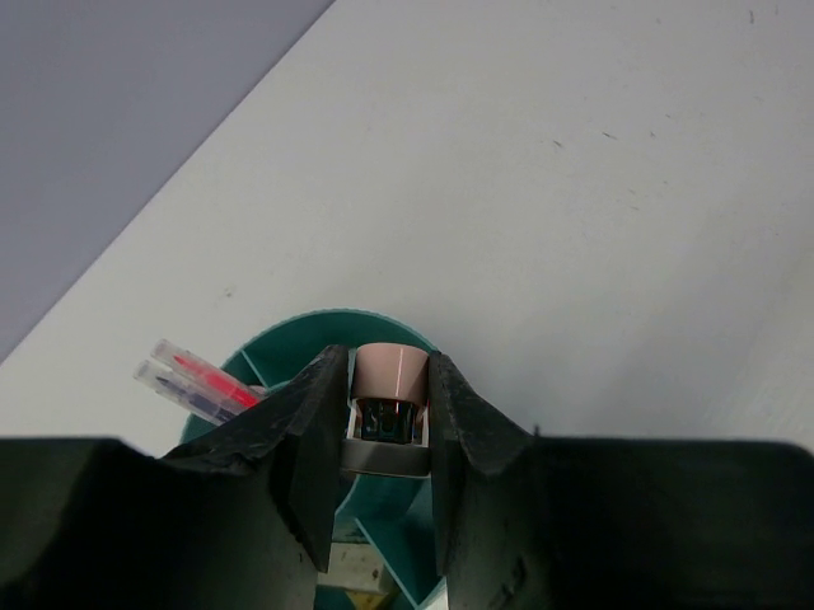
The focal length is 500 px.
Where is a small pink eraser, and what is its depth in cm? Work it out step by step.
Pixel: (391, 369)
Edges: (388, 398), (395, 345)
Size in the image = √((395 − 388)² + (398 − 345)²) = 53 px
Real size ≈ 1.5 cm
Distance = focal length × real size ÷ size in the image = 500 × 1.5 ÷ 53 = 14.2 cm
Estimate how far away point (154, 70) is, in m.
0.409
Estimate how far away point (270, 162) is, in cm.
44.1
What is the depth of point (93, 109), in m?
0.386
